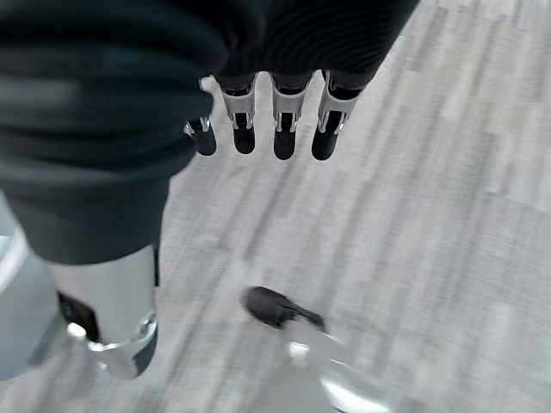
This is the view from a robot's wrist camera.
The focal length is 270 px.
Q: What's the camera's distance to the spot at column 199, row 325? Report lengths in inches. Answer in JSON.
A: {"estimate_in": 22.9}
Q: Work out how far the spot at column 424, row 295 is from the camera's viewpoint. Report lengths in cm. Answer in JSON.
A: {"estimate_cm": 54.9}
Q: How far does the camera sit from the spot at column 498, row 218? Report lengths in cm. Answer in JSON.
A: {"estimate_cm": 56.0}
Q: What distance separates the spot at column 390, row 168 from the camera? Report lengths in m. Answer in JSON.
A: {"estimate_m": 0.604}
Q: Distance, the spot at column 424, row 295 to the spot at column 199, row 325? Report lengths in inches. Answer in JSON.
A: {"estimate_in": 18.3}
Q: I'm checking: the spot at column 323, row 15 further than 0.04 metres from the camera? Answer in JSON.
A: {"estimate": true}
